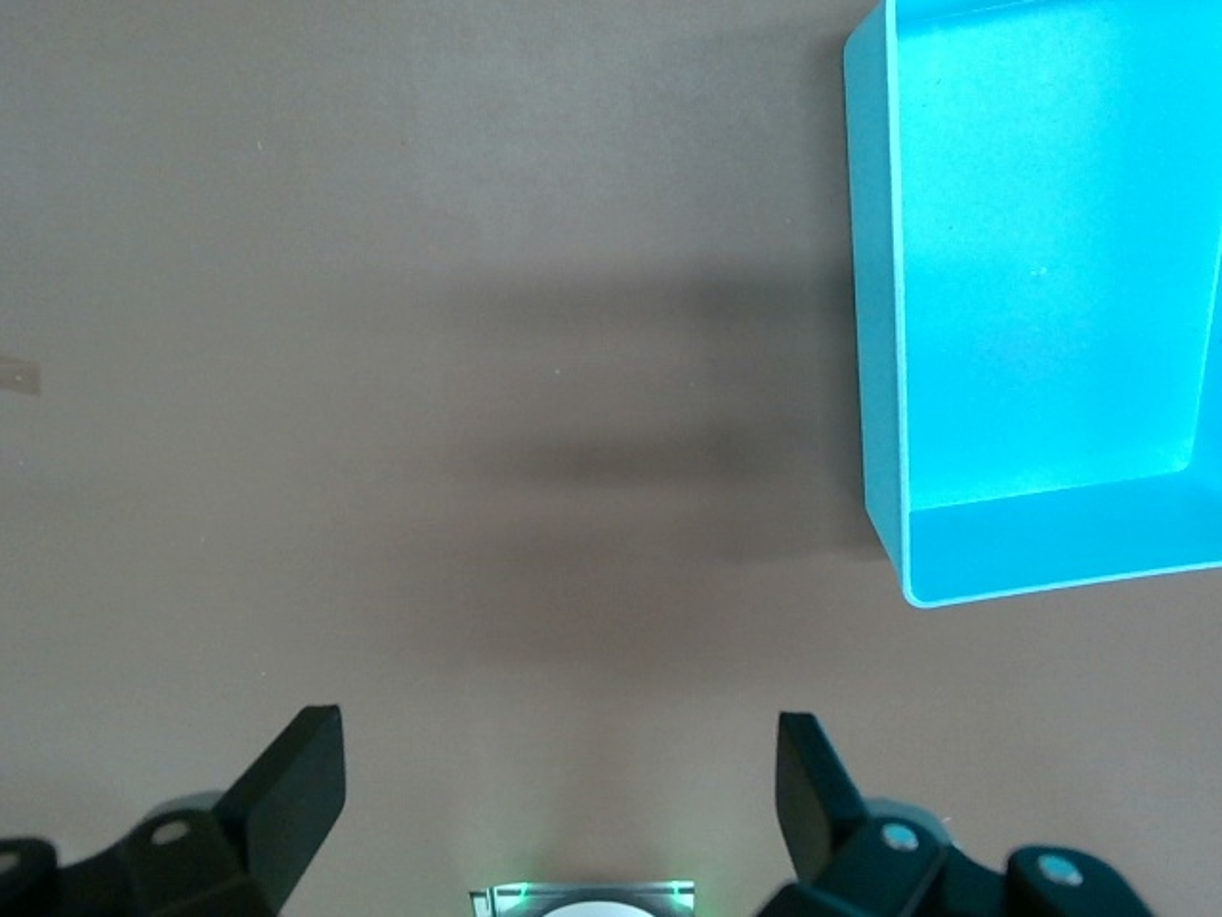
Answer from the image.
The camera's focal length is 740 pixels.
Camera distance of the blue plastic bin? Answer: The depth is 17.3 in.
